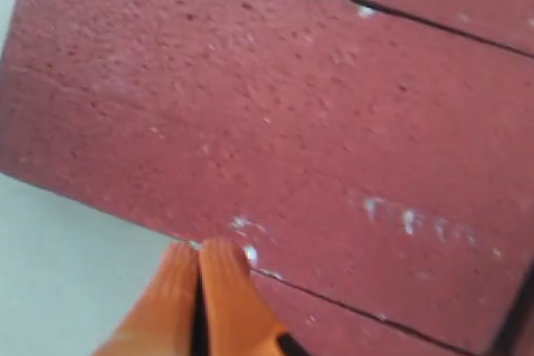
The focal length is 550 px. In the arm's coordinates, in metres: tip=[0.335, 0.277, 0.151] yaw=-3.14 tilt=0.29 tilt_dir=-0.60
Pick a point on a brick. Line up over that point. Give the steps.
Brick: pixel (199, 98)
Going straight down, the gripper lands at: (263, 164)
Gap right in the picture ≈ -0.029 m
Gap up in the picture ≈ 0.026 m
Picture right, in the arm's axes = (cos(yaw), sin(yaw)) = (cos(-3.14), sin(-3.14)) = (-1.000, -0.002)
Picture up, in the arm's axes = (-sin(yaw), cos(yaw)) = (0.002, -1.000)
Move = gap right × picture right + gap up × picture up = -0.029 × (-1.000, -0.002) + 0.026 × (0.002, -1.000) = (0.029, -0.026) m
Goal = tip + move = (0.335, 0.277) + (0.029, -0.026) = (0.364, 0.251) m
Length of the move = √(0.029² + (-0.026)²) = 0.039 m
Lined up before moving (within 0.02 m)? 0.039 ≥ 0.02, so no
